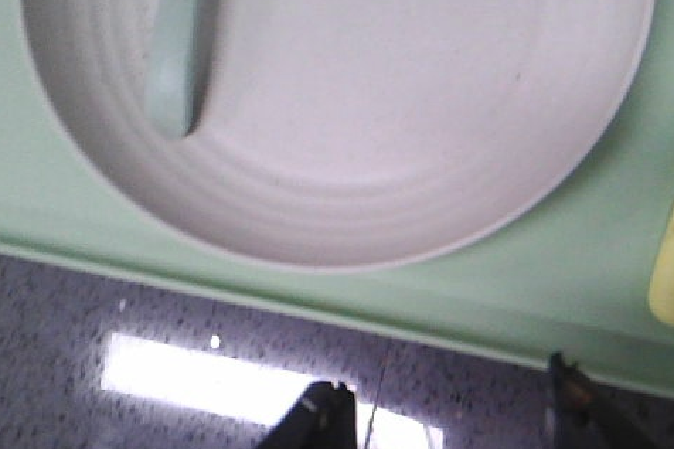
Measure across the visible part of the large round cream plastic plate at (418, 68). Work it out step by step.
Real size ≈ 20.3 cm
Opposite edges: (47, 92), (625, 92)
Apparent size = 625 - 47 = 578 px
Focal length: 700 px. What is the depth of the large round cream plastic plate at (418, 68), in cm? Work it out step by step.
Distance from the camera = focal length * real size / apparent size = 700 * 20.3 / 578 = 24.6 cm
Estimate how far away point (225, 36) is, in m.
0.28
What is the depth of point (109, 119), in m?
0.26
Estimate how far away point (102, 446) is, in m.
0.27
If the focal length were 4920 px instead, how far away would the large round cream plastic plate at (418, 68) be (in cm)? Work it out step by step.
Distance from the camera = focal length * real size / apparent size = 4920 * 20.3 / 578 = 172.8 cm
